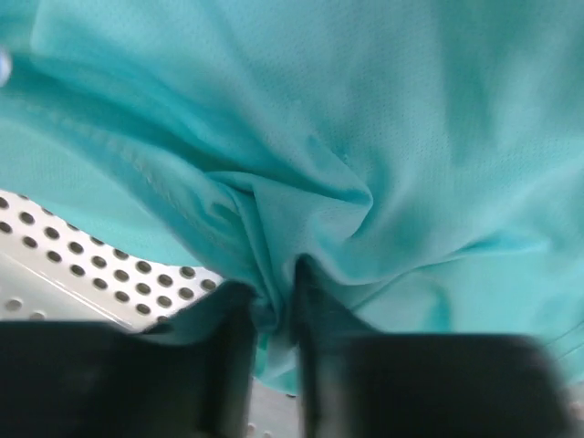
Which is the far one, the surface at (329, 98) or the surface at (497, 313)? Answer in a sentence. Answer: The surface at (497, 313), it's more distant.
What's the distance from my viewpoint to the teal t-shirt at (383, 119)? I need it in centimetres. Tell me briefly. Answer: Looks like 10.7 centimeters.
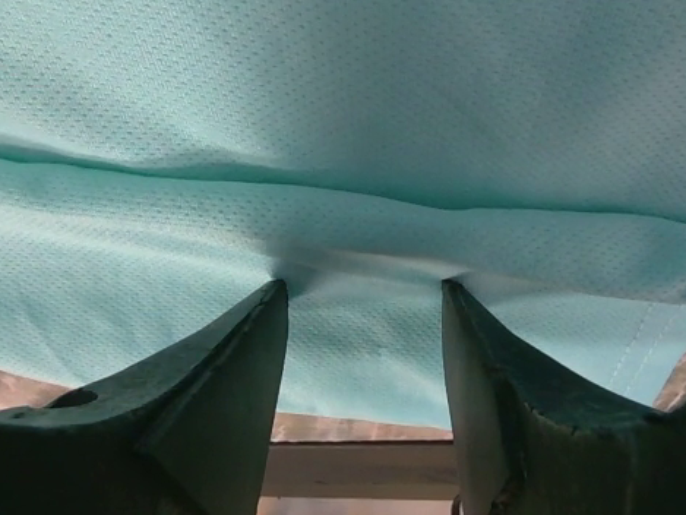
Which is the far one, the surface at (337, 28) or the hem at (489, 233)? Answer in a sentence. Answer: The hem at (489, 233), it's more distant.
What's the distance from my viewpoint to the surface at (601, 192)? I need it in centimetres. Tell me briefly. Answer: Looks like 11.2 centimeters.
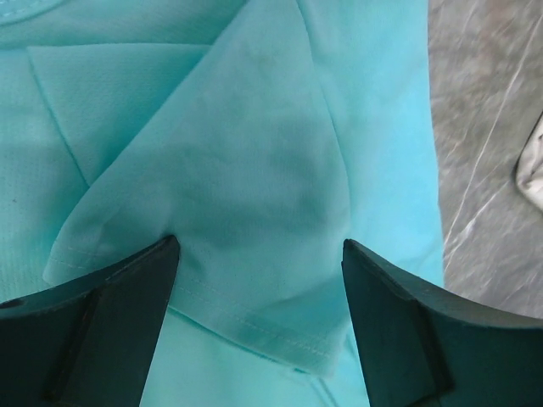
Which is the far one, the surface at (435, 156) or the surface at (334, 18)? Answer in a sentence. Answer: The surface at (435, 156), it's more distant.
What's the distance from my viewpoint to the surface at (317, 85)? I need it in centimetres. Tell me briefly. Answer: Looks like 15.9 centimeters.
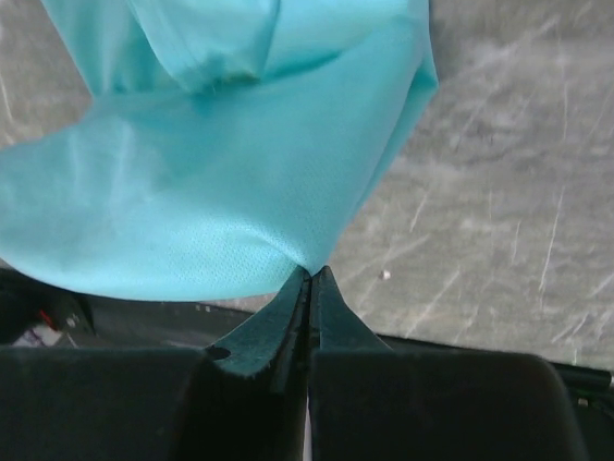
Which is the far one, the surface at (481, 334) or the surface at (38, 338)? Answer in a sentence. Answer: The surface at (38, 338), it's more distant.
What's the distance from my viewpoint to the surface at (376, 63)? I need it in centimetres. Tell me briefly. Answer: Looks like 20.6 centimeters.
